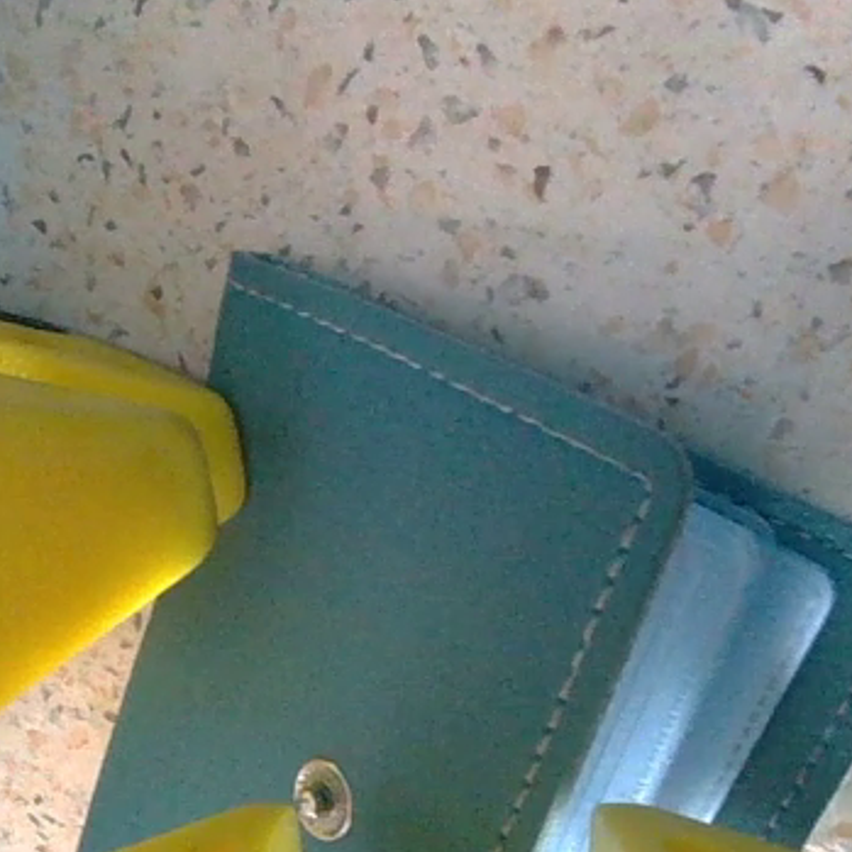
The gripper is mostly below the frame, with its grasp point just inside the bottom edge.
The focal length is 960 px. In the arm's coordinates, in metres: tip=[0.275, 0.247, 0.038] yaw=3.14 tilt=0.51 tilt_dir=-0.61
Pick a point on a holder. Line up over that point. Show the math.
Holder: at (404, 587)
Spot straight below the gripper: (456, 833)
Error right in the picture: about -0.008 m
Error up in the picture: about 0.024 m
Picture right, in the arm's axes = (cos(yaw), sin(yaw)) = (cos(3.14), sin(3.14)) = (-1.000, 0.002)
Picture up, in the arm's axes = (-sin(yaw), cos(yaw)) = (-0.002, -1.000)
Move = error right * picture right + error up * picture up = -0.008 * (-1.000, 0.002) + 0.024 * (-0.002, -1.000) = (0.008, -0.024) m
Target = tip + move = (0.275, 0.247) + (0.008, -0.024) = (0.283, 0.223) m
Length of the move = sqrt(0.008^2 + (-0.024)^2) = 0.025 m
Lined up to begin with (within 0.02 m)? 0.025 >= 0.02, so no
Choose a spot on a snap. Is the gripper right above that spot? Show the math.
Snap: at (323, 797)
Spot straight below the gripper: (456, 833)
Error right in the picture: about -0.018 m
Error up in the picture: about -0.002 m
Picture right, in the arm's axes = (cos(yaw), sin(yaw)) = (cos(3.14), sin(3.14)) = (-1.000, 0.002)
Picture up, in the arm's axes = (-sin(yaw), cos(yaw)) = (-0.002, -1.000)
Move = error right * picture right + error up * picture up = -0.018 * (-1.000, 0.002) + (-0.002) * (-0.002, -1.000) = (0.018, 0.002) m
Target = tip + move = (0.275, 0.247) + (0.018, 0.002) = (0.293, 0.249) m
Length of the move = sqrt(0.018^2 + 0.002^2) = 0.018 m
Lined up (within 0.02 m)? 0.018 < 0.02, so yes
